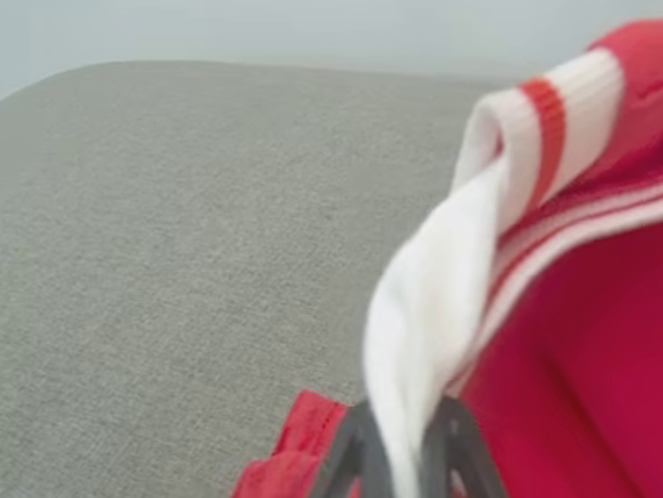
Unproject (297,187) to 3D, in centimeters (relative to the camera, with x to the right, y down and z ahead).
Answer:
(-1.6, -3.0, 42.2)

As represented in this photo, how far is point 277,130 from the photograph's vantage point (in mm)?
485

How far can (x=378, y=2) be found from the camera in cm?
69.0

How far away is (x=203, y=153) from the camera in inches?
19.08

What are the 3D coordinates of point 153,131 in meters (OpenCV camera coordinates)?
(-0.108, -0.070, 0.531)

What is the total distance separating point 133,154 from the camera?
0.507 m

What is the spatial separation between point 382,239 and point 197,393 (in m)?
0.106

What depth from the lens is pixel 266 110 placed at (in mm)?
516

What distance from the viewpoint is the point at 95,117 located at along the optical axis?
589 mm

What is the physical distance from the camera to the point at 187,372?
32.6 cm

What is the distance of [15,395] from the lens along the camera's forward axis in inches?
13.80

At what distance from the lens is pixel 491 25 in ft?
2.108

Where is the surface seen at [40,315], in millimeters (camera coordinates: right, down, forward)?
(-135, 32, 391)
